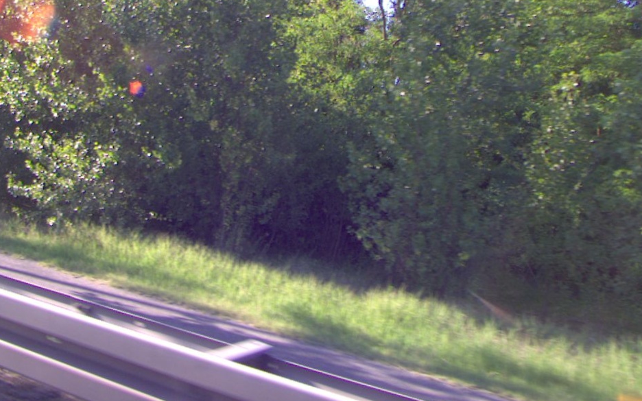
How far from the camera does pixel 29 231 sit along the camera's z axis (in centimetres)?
990

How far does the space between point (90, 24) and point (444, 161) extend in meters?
5.59

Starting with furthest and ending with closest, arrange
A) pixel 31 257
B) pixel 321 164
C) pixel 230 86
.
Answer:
pixel 321 164 > pixel 230 86 > pixel 31 257

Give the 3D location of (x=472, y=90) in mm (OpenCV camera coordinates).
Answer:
(2251, -1607, 10507)

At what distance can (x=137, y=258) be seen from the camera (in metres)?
8.42

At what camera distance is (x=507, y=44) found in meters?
9.02

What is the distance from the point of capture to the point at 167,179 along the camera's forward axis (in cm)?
1067

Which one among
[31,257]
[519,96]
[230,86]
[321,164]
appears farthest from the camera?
[321,164]

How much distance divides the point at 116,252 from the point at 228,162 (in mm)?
2567

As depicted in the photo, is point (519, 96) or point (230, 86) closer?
point (519, 96)

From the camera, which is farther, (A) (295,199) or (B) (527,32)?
(A) (295,199)

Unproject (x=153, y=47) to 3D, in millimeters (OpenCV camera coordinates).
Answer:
(-2490, -2191, 9778)

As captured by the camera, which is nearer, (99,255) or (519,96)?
(99,255)

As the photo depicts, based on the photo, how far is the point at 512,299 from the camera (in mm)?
13895

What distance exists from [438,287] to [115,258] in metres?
5.32

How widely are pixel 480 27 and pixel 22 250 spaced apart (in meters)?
6.75

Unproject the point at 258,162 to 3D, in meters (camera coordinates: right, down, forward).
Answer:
(-1.01, -0.58, 10.76)

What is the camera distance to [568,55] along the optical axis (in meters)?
18.8

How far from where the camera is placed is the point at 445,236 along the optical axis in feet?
29.4

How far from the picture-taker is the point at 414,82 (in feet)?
28.3

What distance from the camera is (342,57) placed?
1939cm

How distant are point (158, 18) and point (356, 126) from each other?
501 centimetres

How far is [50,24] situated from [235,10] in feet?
9.68
